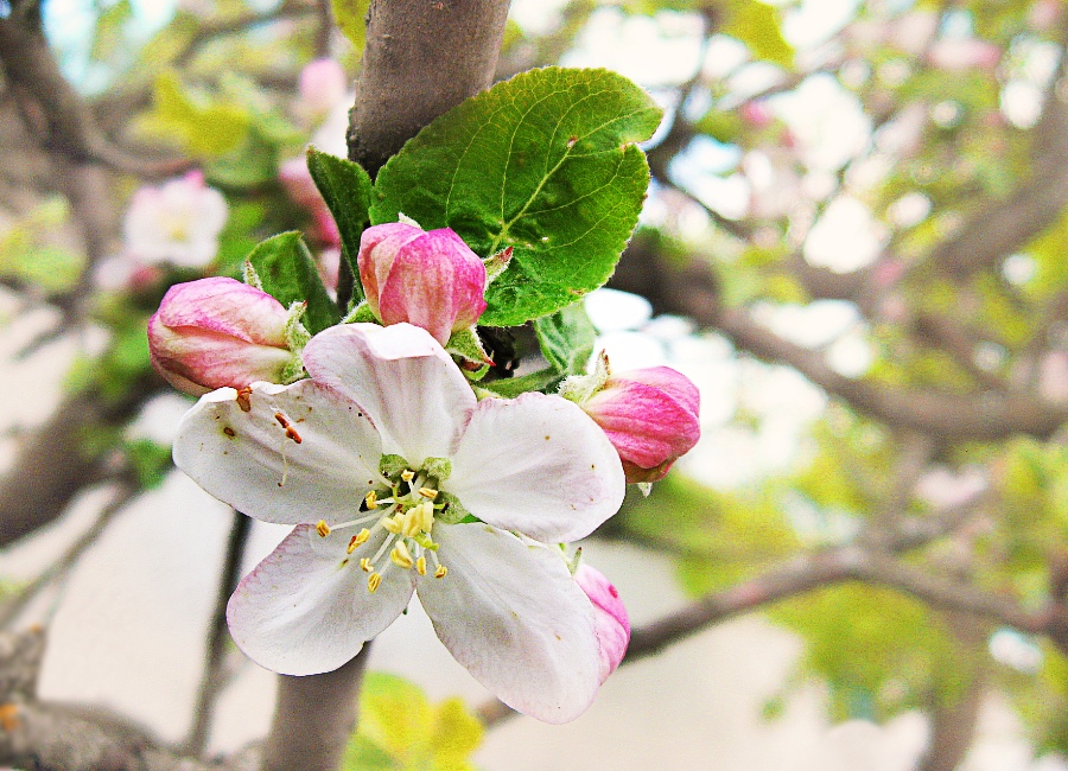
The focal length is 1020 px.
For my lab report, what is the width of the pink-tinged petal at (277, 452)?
1.3 centimeters.
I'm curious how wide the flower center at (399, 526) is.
1.3 centimeters.
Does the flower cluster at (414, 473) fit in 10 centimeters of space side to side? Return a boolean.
True
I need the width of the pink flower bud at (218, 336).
1.1 centimeters.
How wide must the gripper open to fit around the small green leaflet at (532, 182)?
2.3 centimeters.
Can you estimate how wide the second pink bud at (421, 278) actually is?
1.3 centimeters.
